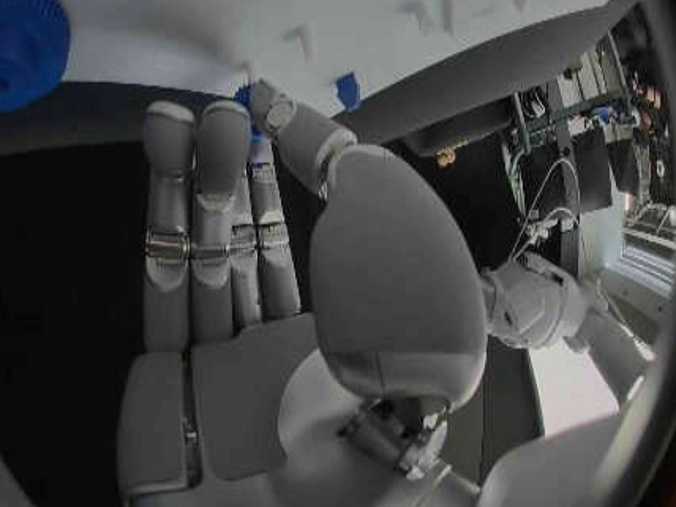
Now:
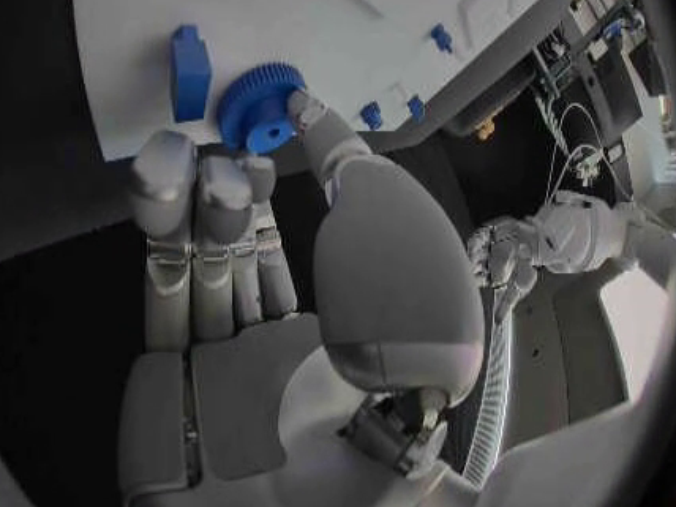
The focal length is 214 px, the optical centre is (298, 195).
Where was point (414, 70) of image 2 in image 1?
[337, 16]
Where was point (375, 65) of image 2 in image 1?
out of view
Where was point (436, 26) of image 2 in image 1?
out of view
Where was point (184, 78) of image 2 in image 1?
moved
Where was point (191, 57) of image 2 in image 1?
moved
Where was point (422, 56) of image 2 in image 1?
out of view
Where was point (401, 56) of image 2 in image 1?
out of view
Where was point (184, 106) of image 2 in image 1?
moved
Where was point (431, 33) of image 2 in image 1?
out of view
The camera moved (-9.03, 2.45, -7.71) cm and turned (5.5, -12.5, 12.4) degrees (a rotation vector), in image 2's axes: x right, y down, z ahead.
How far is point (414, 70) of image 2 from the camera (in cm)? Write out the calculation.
Match in image 1: (337, 16)
Lens distortion: too large to triangulate
Depth by eye ~ 18.5 cm
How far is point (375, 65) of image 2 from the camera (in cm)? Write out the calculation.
Match in image 1: out of view, so can't triangulate
Depth by eye ~ 15.4 cm
